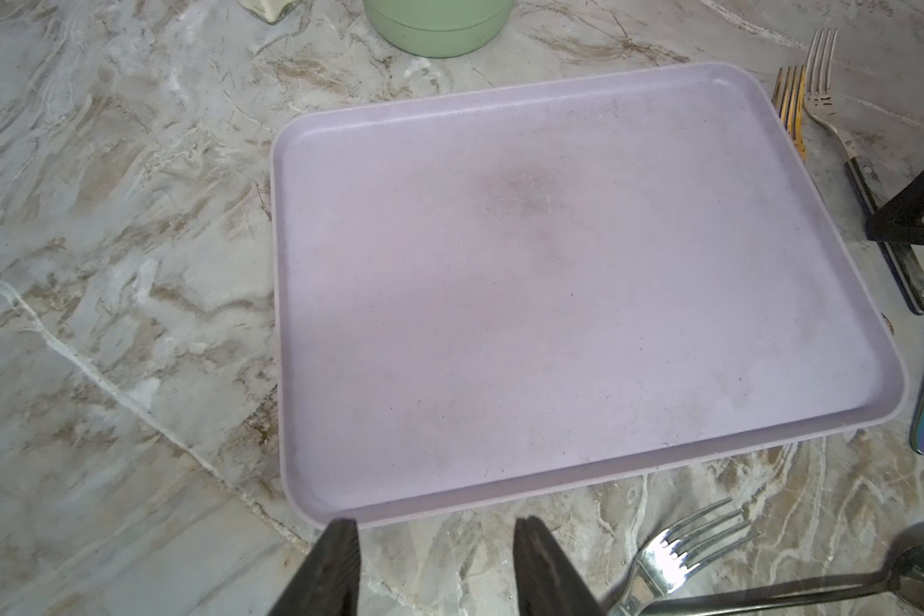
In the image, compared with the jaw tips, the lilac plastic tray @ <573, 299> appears higher.
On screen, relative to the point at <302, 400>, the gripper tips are lower.
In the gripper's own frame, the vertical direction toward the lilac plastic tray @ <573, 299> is down.
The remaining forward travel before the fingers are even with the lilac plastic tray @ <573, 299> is 17.1 cm.
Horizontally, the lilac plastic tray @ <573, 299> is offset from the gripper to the right.
